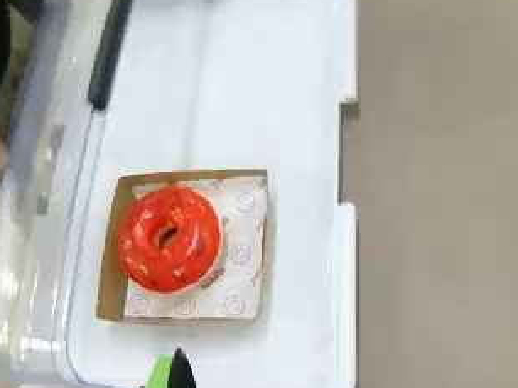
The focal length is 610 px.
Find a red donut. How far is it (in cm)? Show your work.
Position in the image: (169, 233)
Edges: (140, 284), (200, 195)
Size in pixels = √((200 - 140)² + (284 - 195)²) = 107 px
Actual size ≈ 9.0 cm
Distance from the camera = focal length · actual size / size in pixels = 610 · 9.0 / 107 = 51.3 cm
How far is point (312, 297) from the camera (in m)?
0.479
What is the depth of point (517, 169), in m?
0.497
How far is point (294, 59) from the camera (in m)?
0.580
